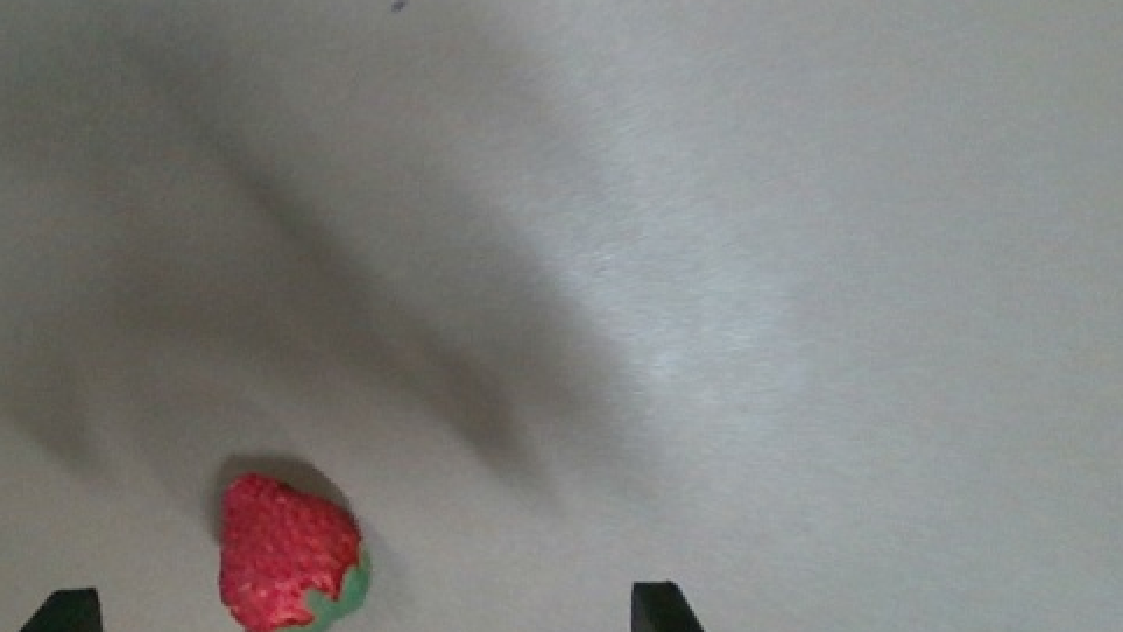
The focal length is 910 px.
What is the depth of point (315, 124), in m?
0.19
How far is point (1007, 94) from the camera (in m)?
0.18
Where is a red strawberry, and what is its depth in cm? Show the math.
Pixel: (297, 570)
Edge pixels: (222, 559), (367, 564)
Size in the image = sqrt((367 - 222)^2 + (564 - 559)^2) = 145 px
Actual size ≈ 2.9 cm
Distance = focal length * actual size / size in the image = 910 * 2.9 / 145 = 18.2 cm
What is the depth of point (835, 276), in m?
0.19
